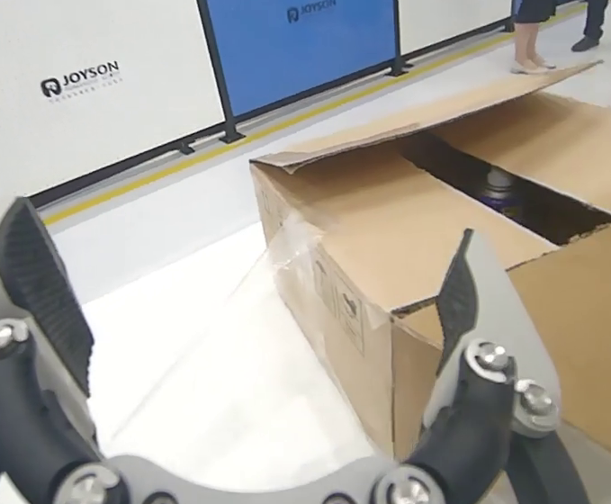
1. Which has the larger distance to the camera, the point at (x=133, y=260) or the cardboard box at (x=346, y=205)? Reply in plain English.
It's the point at (x=133, y=260).
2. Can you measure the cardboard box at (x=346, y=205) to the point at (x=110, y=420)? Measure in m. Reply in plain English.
I get 0.29 metres.
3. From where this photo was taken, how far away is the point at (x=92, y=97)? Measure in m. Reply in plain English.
2.06 metres, roughly.
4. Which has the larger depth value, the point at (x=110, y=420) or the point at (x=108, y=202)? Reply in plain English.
It's the point at (x=108, y=202).
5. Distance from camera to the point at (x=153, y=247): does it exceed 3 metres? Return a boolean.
false
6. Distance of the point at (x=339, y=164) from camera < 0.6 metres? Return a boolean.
true
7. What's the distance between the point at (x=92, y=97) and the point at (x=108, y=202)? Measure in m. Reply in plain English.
Just about 0.56 metres.
